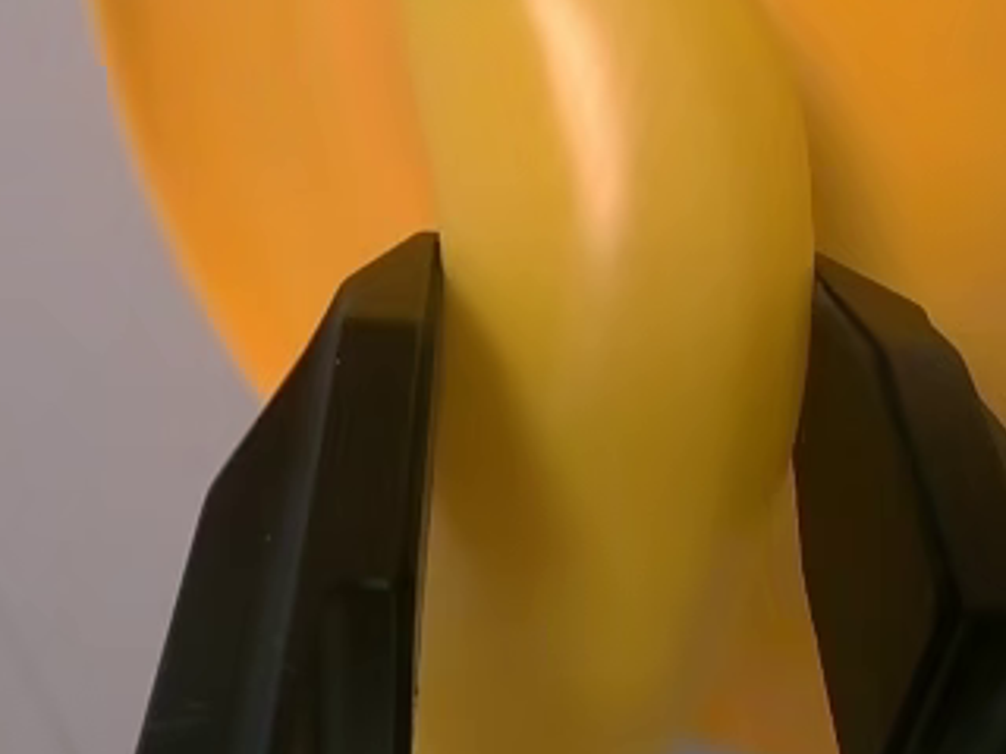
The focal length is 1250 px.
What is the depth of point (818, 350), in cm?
11.5
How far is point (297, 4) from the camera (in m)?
0.19
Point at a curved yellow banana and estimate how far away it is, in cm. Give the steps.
Position in the image: (611, 108)
Edge pixels: (444, 241), (810, 204)
Span in pixels = √((810 - 444)² + (241 - 204)²) = 368 px
Actual span ≈ 3.3 cm
Depth = focal length × actual span / span in pixels = 1250 × 3.3 / 368 = 11.2 cm
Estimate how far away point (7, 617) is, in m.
0.38
